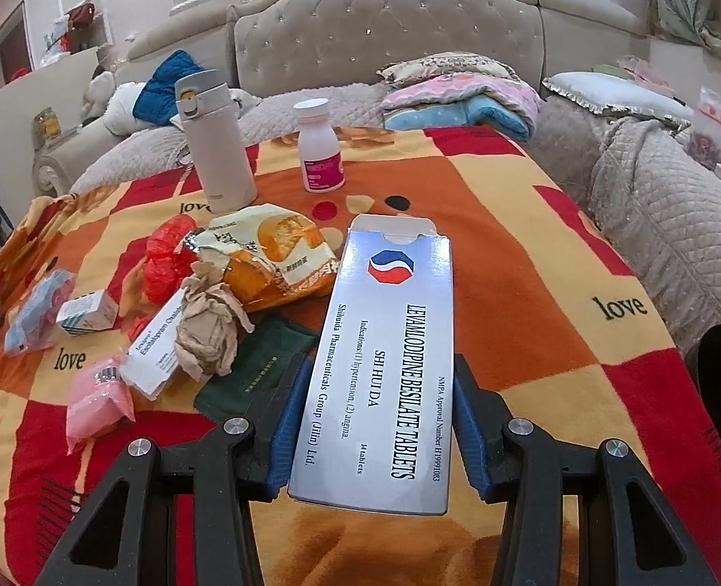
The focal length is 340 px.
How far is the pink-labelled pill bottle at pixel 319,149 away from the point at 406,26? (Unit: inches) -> 49.7
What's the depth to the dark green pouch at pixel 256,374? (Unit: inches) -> 8.3
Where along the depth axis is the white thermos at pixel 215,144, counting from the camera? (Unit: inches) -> 12.8
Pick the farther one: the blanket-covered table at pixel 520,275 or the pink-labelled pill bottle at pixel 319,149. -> pink-labelled pill bottle
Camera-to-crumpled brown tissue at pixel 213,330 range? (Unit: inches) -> 7.7
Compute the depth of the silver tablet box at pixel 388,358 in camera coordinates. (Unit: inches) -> 4.3
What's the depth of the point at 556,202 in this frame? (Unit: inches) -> 13.1
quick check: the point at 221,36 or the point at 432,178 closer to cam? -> point at 432,178
